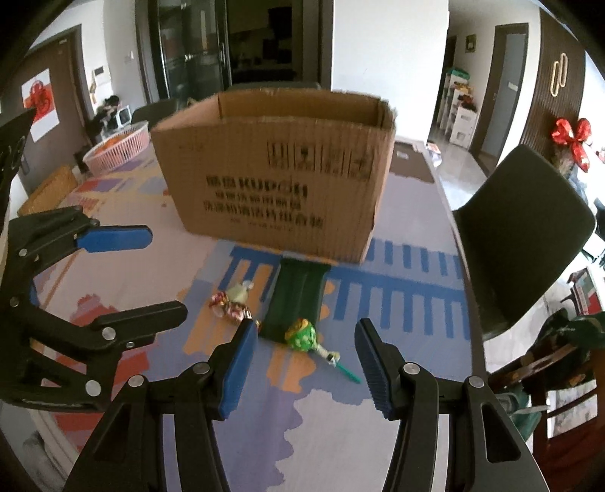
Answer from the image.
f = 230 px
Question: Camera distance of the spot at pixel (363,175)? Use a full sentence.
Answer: The distance from the camera to the spot at pixel (363,175) is 16.3 cm.

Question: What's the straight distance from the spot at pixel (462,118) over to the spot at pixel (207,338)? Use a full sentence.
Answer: The 3D distance between the spot at pixel (462,118) and the spot at pixel (207,338) comes to 361.4 cm.

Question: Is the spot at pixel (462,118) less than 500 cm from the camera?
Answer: yes

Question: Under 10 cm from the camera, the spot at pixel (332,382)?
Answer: no

